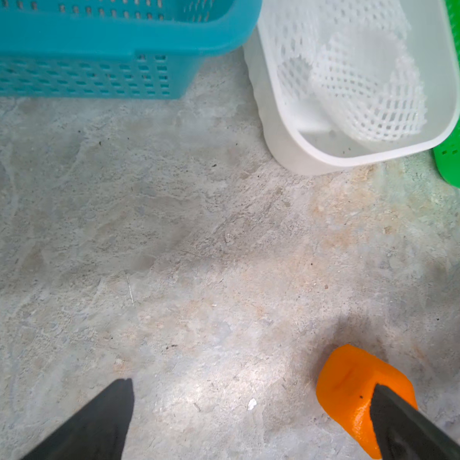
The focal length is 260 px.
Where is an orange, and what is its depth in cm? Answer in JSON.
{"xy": [351, 374], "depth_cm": 20.0}
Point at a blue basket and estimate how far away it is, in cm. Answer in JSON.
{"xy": [72, 48], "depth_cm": 10.5}
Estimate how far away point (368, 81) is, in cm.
18.8
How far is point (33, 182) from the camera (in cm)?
18.4
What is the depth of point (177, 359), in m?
0.204
